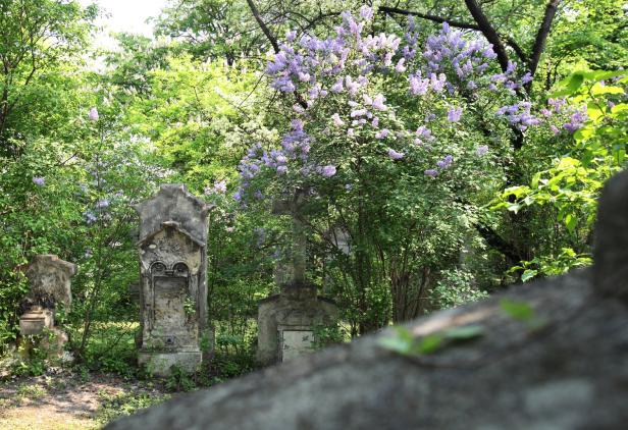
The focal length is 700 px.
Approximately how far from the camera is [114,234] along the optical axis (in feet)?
37.1

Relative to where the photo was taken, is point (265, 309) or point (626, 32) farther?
point (626, 32)

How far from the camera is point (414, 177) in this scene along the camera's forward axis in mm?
8680

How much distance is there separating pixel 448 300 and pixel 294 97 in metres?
3.74

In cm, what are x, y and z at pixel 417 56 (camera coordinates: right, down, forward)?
(156, -238, 1053)

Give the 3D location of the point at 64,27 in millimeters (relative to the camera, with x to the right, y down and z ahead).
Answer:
(-4018, -3032, 11289)

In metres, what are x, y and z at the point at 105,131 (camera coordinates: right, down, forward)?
(-3.35, -1.33, 11.24)

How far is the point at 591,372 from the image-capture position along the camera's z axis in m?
0.62

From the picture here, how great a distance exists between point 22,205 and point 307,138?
4.58 m

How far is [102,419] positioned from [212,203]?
4.05 metres

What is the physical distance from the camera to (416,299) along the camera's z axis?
10031mm

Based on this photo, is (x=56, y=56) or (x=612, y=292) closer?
(x=612, y=292)

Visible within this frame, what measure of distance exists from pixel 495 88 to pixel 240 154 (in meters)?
4.49

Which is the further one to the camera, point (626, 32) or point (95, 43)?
point (626, 32)

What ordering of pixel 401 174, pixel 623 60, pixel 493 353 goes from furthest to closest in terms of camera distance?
pixel 623 60 → pixel 401 174 → pixel 493 353

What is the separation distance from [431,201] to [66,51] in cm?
681

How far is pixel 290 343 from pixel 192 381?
1602 mm

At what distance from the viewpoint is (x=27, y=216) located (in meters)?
9.92

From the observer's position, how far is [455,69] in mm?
10305

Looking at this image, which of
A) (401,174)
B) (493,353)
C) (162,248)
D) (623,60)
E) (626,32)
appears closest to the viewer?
(493,353)

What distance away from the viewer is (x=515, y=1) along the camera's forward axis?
13359 millimetres

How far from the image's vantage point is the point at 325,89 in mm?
9039

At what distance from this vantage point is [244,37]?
1416 centimetres
